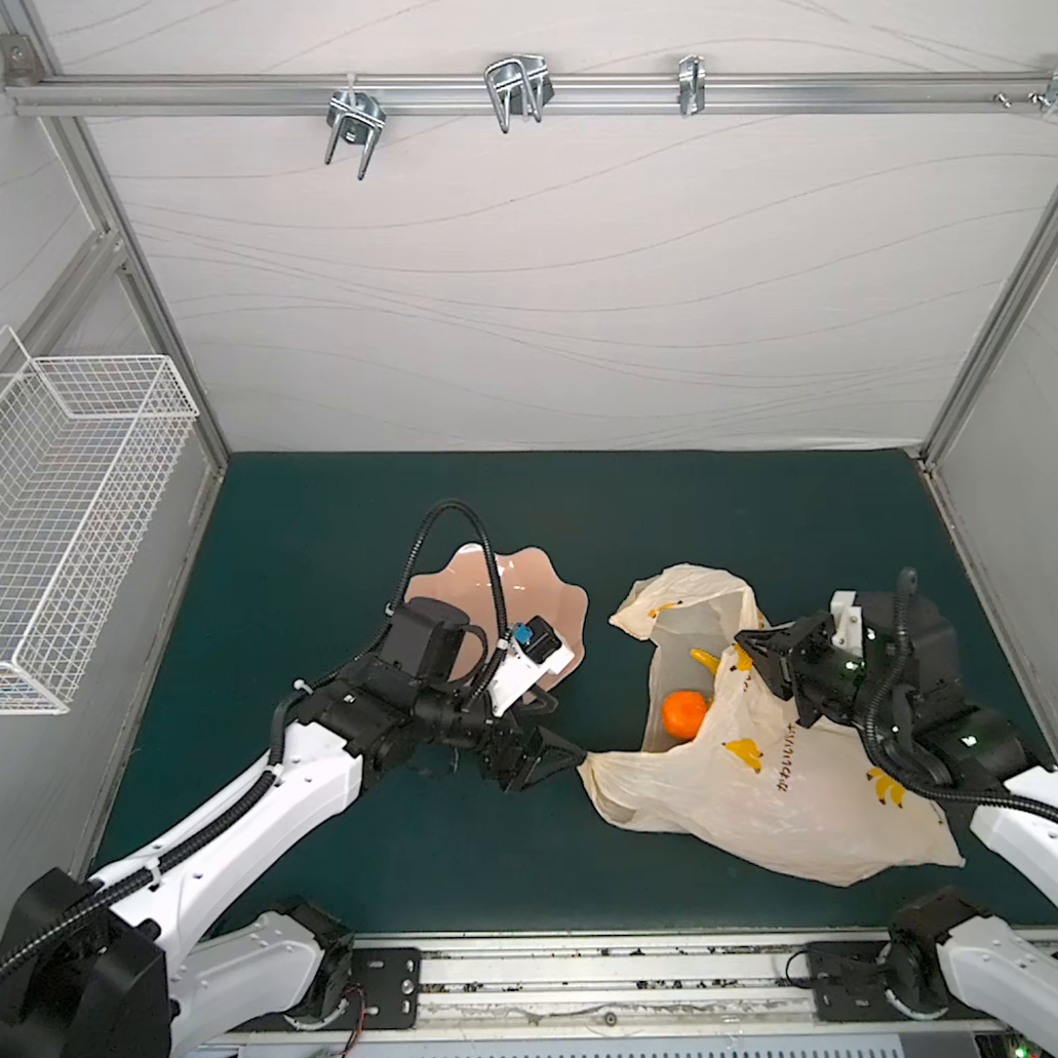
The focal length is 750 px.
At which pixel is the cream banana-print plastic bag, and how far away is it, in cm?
(732, 760), 73.3 cm
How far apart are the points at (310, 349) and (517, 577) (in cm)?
45.1
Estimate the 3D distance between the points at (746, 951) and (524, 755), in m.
0.348
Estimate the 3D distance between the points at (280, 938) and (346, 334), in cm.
77.4
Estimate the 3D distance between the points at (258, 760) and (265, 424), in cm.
81.2
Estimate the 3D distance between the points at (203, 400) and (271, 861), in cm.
86.0
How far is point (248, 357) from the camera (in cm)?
112.1
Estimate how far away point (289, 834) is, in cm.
51.4
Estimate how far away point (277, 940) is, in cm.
61.2
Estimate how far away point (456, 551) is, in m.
1.036
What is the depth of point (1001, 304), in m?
1.061
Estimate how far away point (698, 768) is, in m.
0.722
